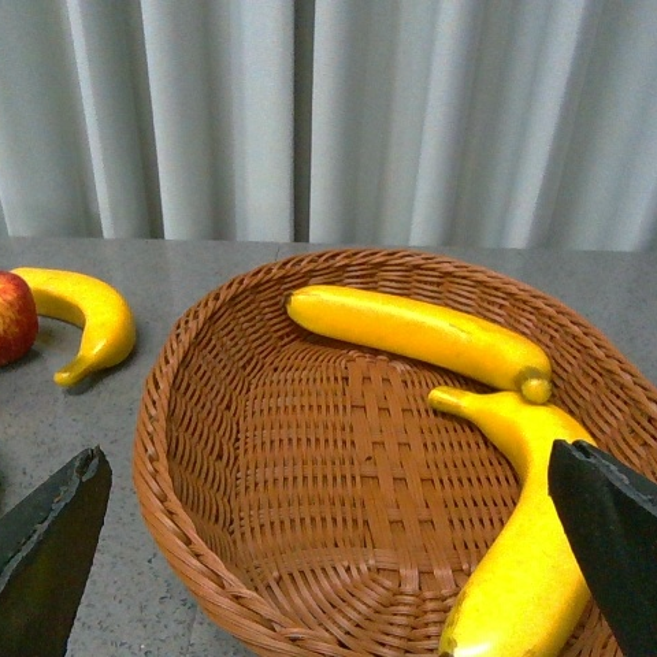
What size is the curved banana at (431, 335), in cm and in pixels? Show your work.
True size ≈ 17.8 cm
Edge pixels: (294, 292), (551, 373)
Size in pixels = √((551 − 294)² + (373 − 292)²) = 269 px
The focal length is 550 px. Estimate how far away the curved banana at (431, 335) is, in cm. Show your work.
Depth = focal length × true size ÷ size in pixels = 550 × 17.8 ÷ 269 = 36.4 cm
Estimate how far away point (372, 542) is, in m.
0.261
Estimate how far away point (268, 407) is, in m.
0.349
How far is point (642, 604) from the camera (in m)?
0.080
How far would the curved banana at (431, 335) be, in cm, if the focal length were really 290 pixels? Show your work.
Depth = focal length × true size ÷ size in pixels = 290 × 17.8 ÷ 269 = 19.2 cm
